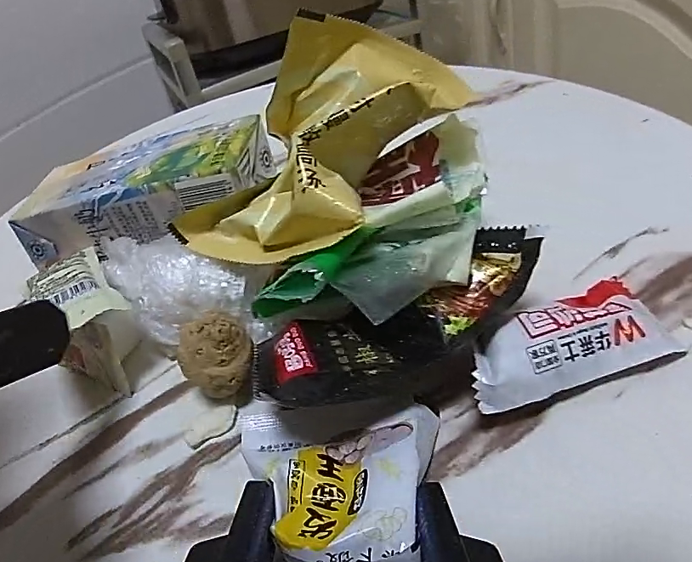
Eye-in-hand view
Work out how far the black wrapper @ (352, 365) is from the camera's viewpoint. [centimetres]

13.3 cm

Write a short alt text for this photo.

A gripper reaches toward a pile of snack wrappers and other litter on a white marbled table.

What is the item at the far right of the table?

It is a white and red snack packet with Chinese writing on it.

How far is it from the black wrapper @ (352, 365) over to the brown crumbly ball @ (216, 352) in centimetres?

4.0 cm

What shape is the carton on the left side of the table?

A rectangular box

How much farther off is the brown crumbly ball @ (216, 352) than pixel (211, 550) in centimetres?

5.8 cm

